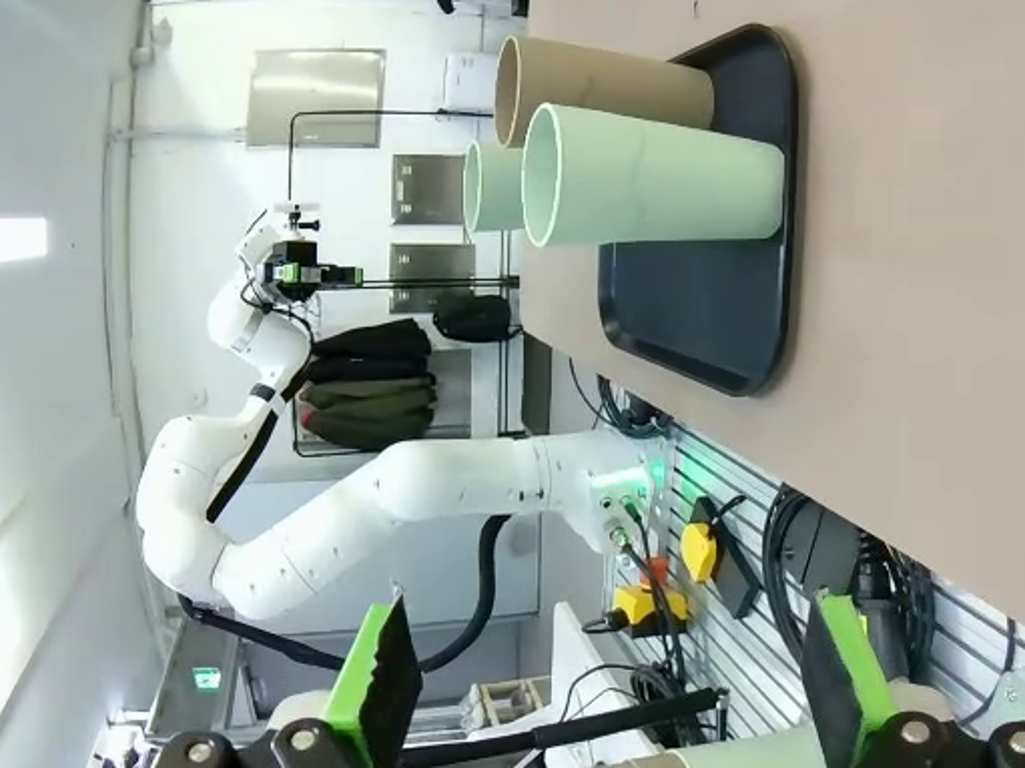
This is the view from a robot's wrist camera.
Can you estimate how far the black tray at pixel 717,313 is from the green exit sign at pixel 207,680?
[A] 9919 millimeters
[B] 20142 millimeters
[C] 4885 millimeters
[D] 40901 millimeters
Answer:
[C]
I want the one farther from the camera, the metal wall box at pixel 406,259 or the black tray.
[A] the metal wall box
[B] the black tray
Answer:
[A]
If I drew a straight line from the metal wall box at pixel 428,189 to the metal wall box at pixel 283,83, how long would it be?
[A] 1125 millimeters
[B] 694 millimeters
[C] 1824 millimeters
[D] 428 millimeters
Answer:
[A]
